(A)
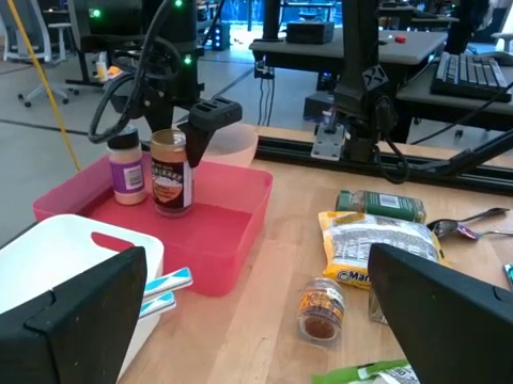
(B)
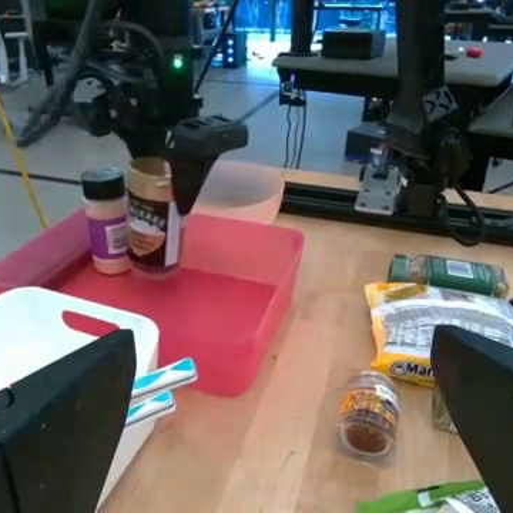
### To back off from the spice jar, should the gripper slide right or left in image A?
right

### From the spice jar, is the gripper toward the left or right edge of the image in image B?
left

